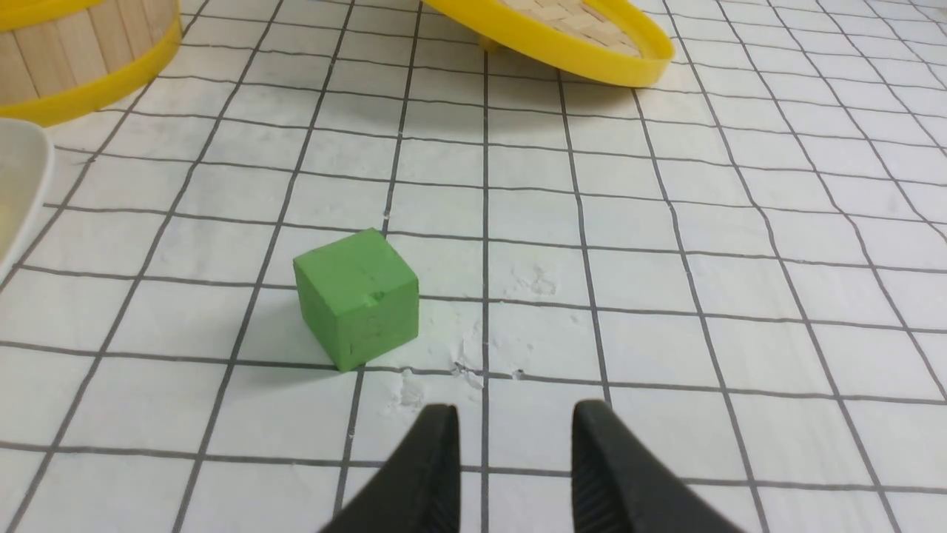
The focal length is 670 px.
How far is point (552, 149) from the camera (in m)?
0.38
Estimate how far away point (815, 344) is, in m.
0.29
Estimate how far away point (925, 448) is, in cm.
25.3
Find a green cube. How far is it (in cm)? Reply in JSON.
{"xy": [356, 280], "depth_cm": 24.1}
